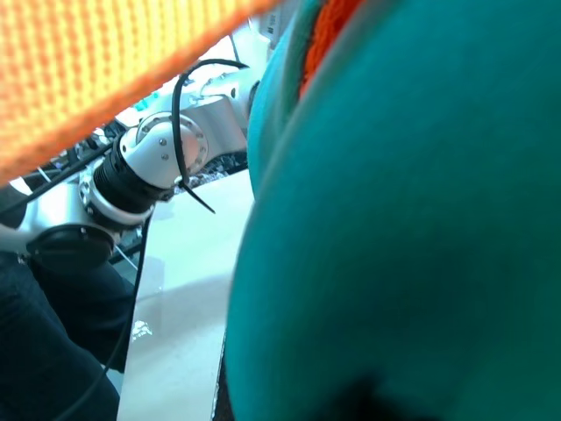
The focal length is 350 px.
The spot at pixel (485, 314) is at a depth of 58 millimeters.
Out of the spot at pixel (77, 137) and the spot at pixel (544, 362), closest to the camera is the spot at pixel (544, 362).
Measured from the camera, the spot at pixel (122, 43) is 72 millimeters away.
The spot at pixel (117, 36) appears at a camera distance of 72 millimeters.
